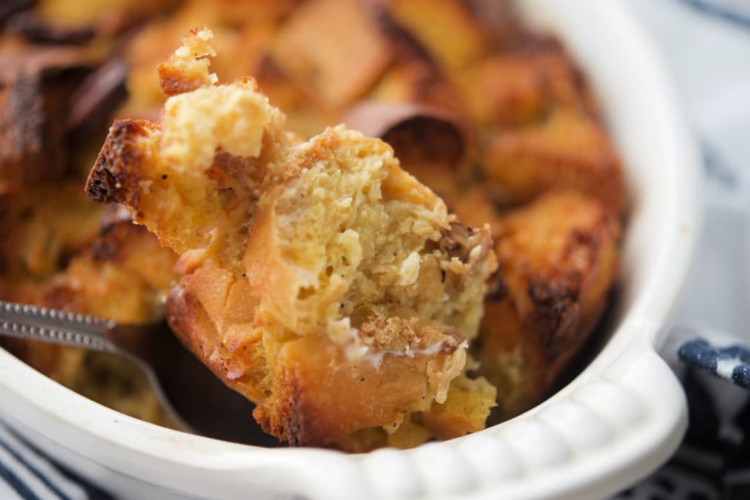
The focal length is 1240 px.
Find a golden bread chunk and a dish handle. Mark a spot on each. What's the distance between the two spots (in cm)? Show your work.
Golden bread chunk: at (306, 262), depth ≈ 26.4 cm
Dish handle: at (514, 460), depth ≈ 24.6 cm
Difference across the image ≈ 5.7 cm
Depth difference = 26.4 - 24.6 = 1.8 cm
Total distance = √(difference across the image² + depth difference²) = √(5.7² + 1.8²) = 6.0 cm
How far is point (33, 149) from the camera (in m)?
0.343
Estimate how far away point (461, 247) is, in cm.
29.3
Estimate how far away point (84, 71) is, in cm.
36.3
